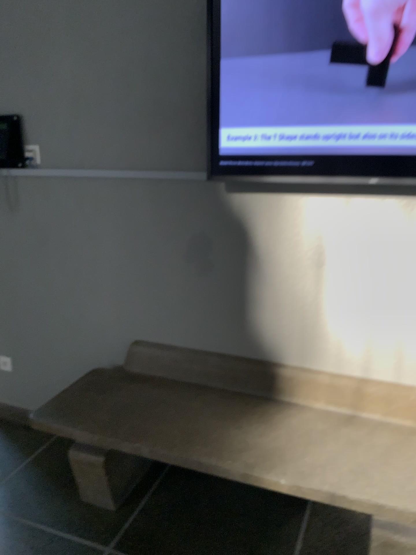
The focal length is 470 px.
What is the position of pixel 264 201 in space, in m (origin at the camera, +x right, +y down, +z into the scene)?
(0.23, -0.30, 1.91)

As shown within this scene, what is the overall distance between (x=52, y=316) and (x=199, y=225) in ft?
3.32

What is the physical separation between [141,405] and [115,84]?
1.38 m

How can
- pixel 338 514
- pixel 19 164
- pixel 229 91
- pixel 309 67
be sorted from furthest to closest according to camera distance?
pixel 19 164 → pixel 338 514 → pixel 229 91 → pixel 309 67

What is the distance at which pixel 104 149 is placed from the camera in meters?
2.12

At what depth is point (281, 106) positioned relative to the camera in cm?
170

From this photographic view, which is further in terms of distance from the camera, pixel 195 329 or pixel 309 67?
pixel 195 329

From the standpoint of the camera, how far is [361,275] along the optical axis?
1.83 meters

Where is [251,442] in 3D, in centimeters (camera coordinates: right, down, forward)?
(16, 62, 174)

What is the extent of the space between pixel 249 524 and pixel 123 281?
47.3 inches

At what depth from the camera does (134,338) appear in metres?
2.32

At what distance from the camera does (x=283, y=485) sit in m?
1.54

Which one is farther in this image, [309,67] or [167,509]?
[167,509]

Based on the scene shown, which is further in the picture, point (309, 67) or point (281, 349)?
point (281, 349)

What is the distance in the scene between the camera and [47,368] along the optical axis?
2.60 m

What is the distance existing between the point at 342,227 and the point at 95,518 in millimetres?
1583

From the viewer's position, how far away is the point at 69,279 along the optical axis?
93.9 inches

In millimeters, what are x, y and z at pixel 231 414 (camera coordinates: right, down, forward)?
(95, 570, 1934)

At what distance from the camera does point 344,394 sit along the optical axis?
194 cm

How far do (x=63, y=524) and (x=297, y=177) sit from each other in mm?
1709

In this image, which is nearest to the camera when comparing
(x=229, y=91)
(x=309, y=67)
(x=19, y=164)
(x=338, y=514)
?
(x=309, y=67)

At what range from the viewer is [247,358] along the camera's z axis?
2104mm

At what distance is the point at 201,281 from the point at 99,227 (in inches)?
22.3
